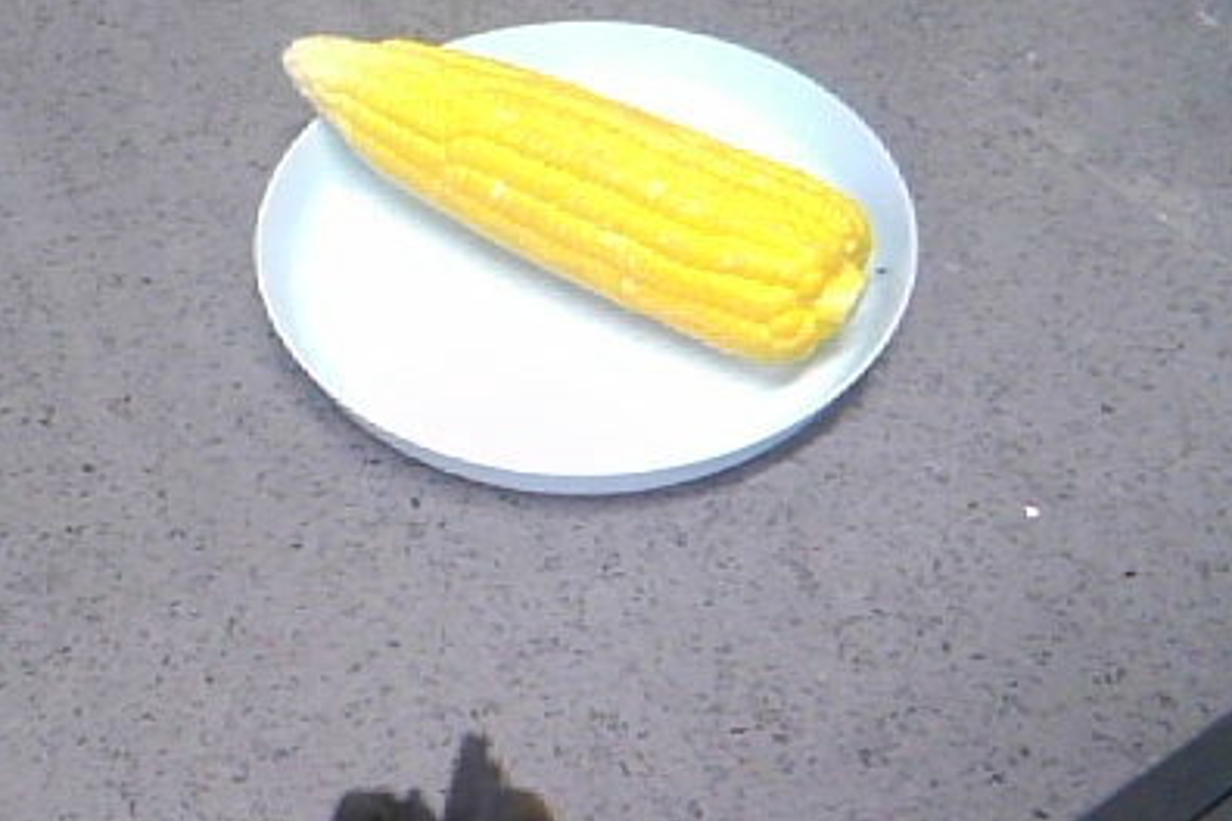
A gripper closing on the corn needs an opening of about 2 in.
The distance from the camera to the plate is 16 in.
